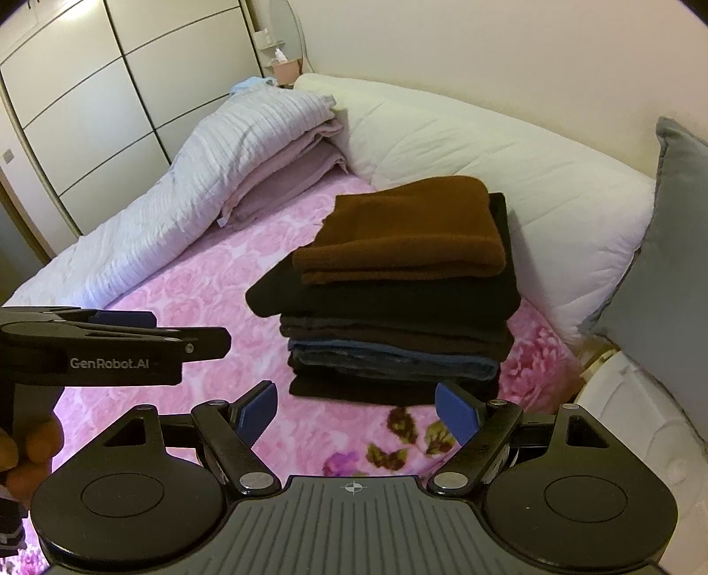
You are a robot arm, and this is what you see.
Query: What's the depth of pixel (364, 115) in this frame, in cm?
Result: Around 82.1 cm
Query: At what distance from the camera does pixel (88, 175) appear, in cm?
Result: Around 142.7 cm
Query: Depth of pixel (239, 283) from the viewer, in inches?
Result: Around 31.6 in
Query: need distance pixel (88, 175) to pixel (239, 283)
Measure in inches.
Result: Around 66.6 in
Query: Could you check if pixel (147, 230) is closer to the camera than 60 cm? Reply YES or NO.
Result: NO
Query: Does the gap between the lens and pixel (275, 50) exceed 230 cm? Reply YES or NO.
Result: NO
